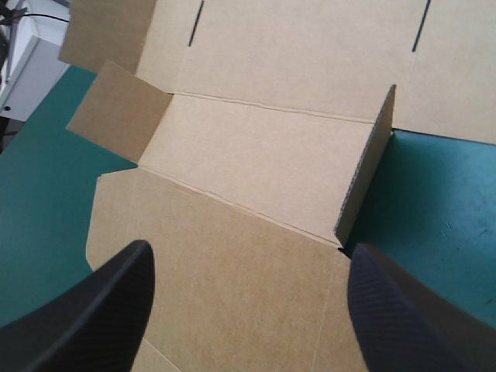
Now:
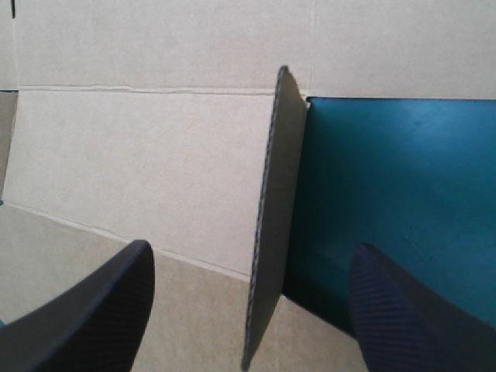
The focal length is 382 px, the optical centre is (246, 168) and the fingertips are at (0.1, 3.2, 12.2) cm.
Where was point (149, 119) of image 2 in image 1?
[270, 126]
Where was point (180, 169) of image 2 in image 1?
[285, 161]
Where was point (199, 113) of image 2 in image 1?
[309, 127]
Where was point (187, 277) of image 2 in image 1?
[271, 235]
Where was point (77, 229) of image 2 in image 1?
[193, 191]
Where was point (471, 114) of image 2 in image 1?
out of view
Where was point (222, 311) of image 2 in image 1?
[291, 263]
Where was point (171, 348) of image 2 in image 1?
[239, 293]
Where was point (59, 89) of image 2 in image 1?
[206, 98]
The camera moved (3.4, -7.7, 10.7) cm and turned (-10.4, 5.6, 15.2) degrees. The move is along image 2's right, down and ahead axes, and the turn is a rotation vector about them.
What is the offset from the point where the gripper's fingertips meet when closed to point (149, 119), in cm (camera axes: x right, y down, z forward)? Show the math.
Same point in image 1: (270, 126)
Lens distortion: small
With the camera's turn undone = (270, 126) rotated by (10.4, -5.6, -15.2) degrees = (211, 54)
Parallax in y = 54 - 119 = -65 px
Pixels from centre = 54 - 168 = -114 px
Depth = (focal length · move down - pixels from centre · move ahead) / parallax = (382 · (-7.7) - (-114) · 10.7) / (-65) = (-2941.4 - (-1219.8)) / (-65) = -1721.6 / (-65) = 26.5 cm
Right of the camera = (x - centre x) · depth / focal length = (149 - 246) · 26.5 / 382 = -6.7 cm
Down from the camera = (y - centre y) · depth / focal length = (119 - 168) · 26.5 / 382 = -3.4 cm
Offset = (right, down, depth) - fingertips = (-6.7, -3.4, 26.5) - (0.1, 3.2, 12.2) = (-6.8, -6.6, 14.3) cm
Between the fingers? no
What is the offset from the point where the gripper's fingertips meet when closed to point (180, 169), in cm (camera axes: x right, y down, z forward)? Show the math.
Same point in image 1: (285, 161)
Lens distortion: small
With the camera's turn undone = (285, 161) rotated by (10.4, -5.6, -15.2) degrees = (236, 86)
Parallax in y = 86 - 169 = -83 px
Pixels from centre = 86 - 168 = -82 px
Depth = (focal length · move down - pixels from centre · move ahead) / parallax = (382 · (-7.7) - (-82) · 10.7) / (-83) = (-2941.4 - (-877.4)) / (-83) = -2064 / (-83) = 24.9 cm
Right of the camera = (x - centre x) · depth / focal length = (180 - 246) · 24.9 / 382 = -4.3 cm
Down from the camera = (y - centre y) · depth / focal length = (169 - 168) · 24.9 / 382 = 0.1 cm
Offset = (right, down, depth) - fingertips = (-4.3, 0.1, 24.9) - (0.1, 3.2, 12.2) = (-4.4, -3.1, 12.7) cm
Between the fingers? no
